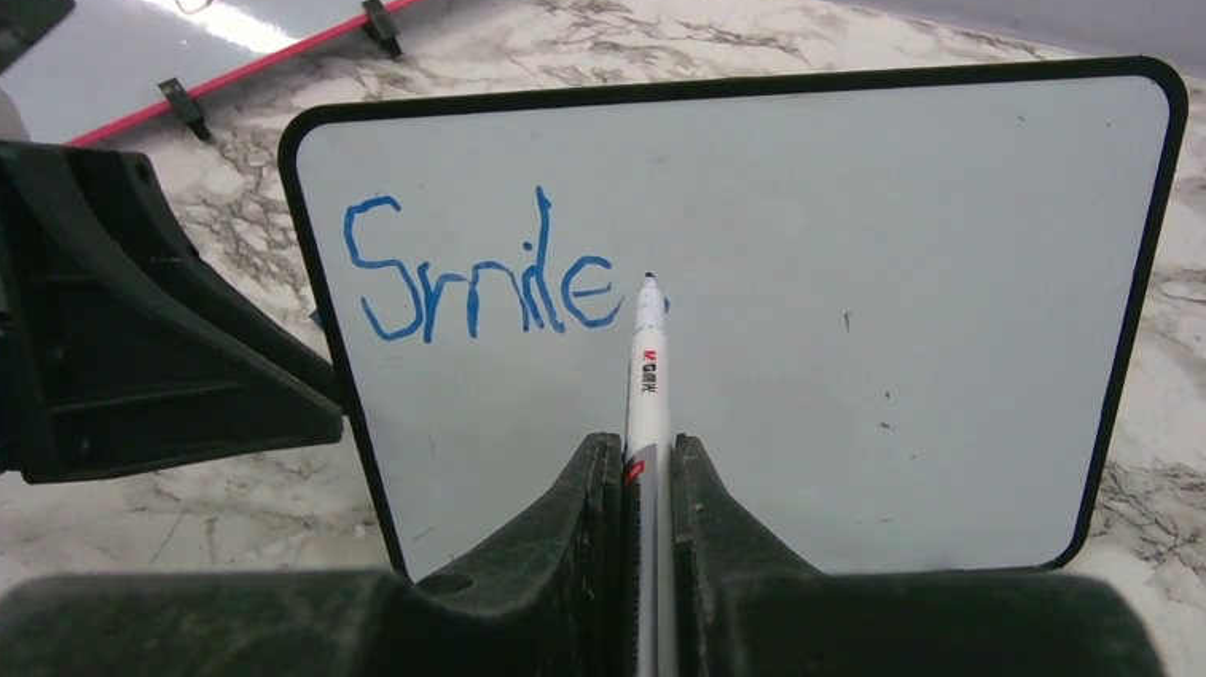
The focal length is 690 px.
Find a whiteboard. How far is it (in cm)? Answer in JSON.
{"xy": [888, 223], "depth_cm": 24.1}
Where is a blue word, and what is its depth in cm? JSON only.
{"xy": [429, 285], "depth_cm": 24.5}
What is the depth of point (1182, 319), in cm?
40.7
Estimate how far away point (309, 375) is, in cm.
26.0
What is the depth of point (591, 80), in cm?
52.3
